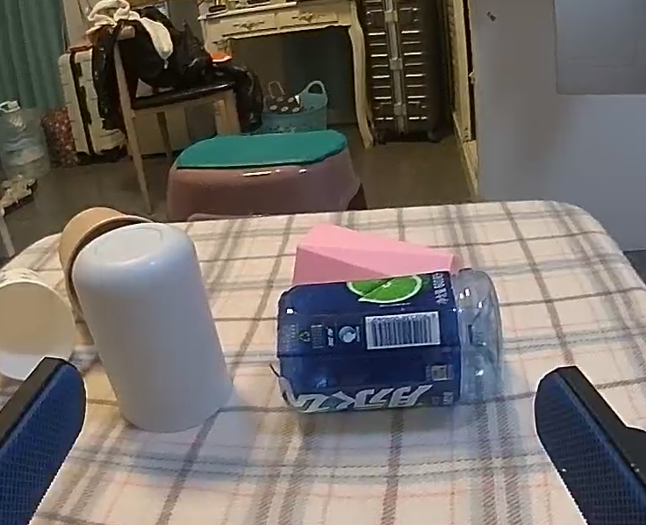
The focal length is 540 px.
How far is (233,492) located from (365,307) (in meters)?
0.111

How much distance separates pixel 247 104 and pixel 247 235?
1481 mm

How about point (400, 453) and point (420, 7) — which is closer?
point (400, 453)

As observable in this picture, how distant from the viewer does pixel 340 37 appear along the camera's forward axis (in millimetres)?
2397

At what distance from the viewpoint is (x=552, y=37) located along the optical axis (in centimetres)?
110.1

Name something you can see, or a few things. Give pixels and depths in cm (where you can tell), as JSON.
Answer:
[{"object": "pink box", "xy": [358, 263], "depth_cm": 32.5}, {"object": "blue-labelled clear bottle", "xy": [389, 340]}]

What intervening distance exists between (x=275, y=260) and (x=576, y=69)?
1118mm

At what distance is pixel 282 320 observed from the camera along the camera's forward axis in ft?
0.867

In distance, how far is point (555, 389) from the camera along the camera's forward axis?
0.326ft

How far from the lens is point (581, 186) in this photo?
1.262m

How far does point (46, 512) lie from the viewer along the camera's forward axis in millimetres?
229

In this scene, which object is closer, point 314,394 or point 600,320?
point 314,394

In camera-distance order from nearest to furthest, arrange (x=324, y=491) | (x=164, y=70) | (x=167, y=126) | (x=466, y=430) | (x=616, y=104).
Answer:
(x=324, y=491)
(x=466, y=430)
(x=616, y=104)
(x=164, y=70)
(x=167, y=126)

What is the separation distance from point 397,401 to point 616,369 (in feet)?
0.429

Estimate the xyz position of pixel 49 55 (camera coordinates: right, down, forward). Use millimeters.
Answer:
(-1767, -1295, 2982)

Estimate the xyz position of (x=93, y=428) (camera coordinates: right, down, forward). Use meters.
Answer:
(-0.133, 0.100, 0.288)

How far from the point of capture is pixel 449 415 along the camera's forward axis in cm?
27.3

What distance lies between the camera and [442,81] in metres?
2.337
